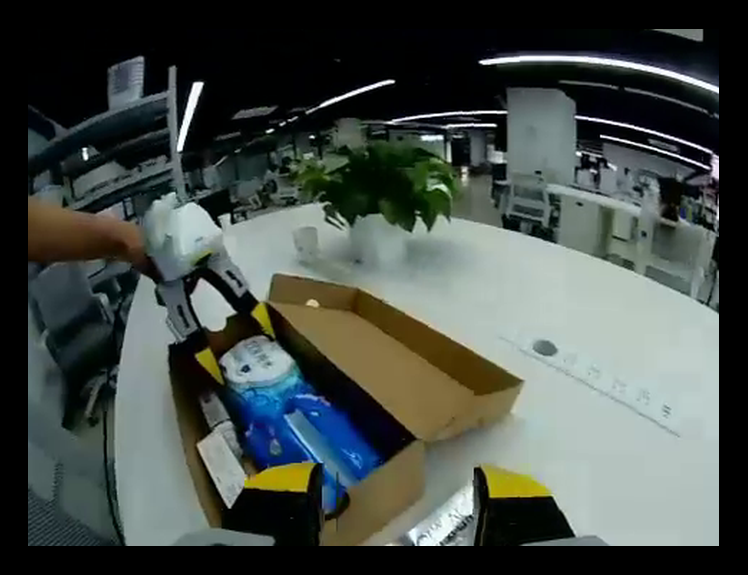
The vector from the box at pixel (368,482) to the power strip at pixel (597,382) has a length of 34.1 cm.
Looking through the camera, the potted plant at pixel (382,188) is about 61.8 cm away.
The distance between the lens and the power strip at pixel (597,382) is 30.9 cm.
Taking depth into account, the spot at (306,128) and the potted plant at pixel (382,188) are 624.6 cm apart.
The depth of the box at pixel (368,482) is 15.7 cm.
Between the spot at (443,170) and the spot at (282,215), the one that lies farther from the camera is the spot at (282,215).
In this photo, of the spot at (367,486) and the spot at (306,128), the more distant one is the spot at (306,128).
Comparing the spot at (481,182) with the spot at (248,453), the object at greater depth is the spot at (481,182).
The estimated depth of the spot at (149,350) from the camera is 47.2 cm.
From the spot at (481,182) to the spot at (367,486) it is 586.7 cm.
